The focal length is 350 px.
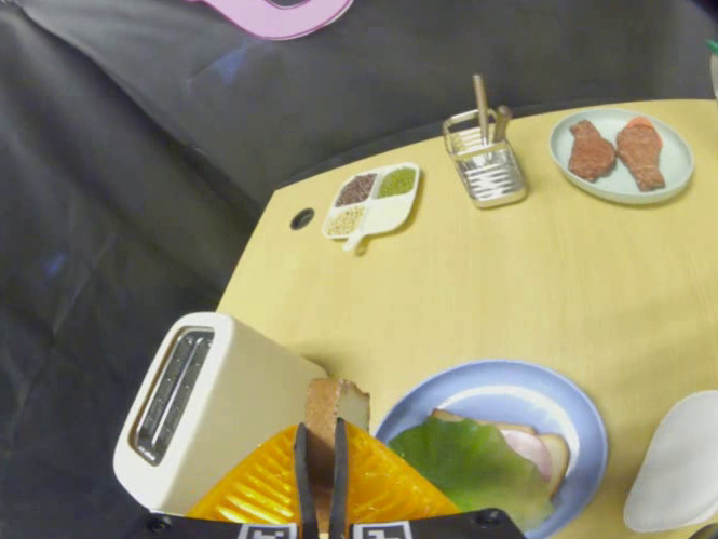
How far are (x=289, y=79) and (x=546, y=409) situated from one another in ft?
2.31

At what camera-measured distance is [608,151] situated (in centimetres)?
35.0

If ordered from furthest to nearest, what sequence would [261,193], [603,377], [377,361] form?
[261,193]
[377,361]
[603,377]

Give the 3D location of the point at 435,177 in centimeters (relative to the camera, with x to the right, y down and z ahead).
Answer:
(11.8, -16.0, 51.3)

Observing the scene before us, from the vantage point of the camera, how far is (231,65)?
1.822 ft

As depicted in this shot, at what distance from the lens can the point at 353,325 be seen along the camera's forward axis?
405 mm

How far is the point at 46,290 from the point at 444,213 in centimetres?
72.1

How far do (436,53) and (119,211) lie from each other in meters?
0.72

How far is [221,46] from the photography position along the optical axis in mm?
516

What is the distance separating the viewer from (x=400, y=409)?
27.8cm

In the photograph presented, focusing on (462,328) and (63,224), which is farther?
(63,224)

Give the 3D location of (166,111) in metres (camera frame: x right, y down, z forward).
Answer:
(-0.428, -0.429, 0.653)

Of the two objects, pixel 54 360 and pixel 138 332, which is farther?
pixel 138 332

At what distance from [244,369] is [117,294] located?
53.9 cm

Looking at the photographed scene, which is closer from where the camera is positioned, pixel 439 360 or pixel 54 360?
pixel 439 360

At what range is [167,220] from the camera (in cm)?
71.7

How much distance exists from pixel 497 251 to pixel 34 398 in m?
0.83

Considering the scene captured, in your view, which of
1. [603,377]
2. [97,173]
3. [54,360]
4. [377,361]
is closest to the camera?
[603,377]

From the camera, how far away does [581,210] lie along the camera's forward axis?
34.8 cm

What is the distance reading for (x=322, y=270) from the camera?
49.9 centimetres

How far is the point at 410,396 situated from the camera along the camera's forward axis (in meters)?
0.28

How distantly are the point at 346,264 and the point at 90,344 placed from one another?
55.0 centimetres

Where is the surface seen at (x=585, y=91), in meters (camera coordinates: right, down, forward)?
(0.411, -0.368, 0.450)
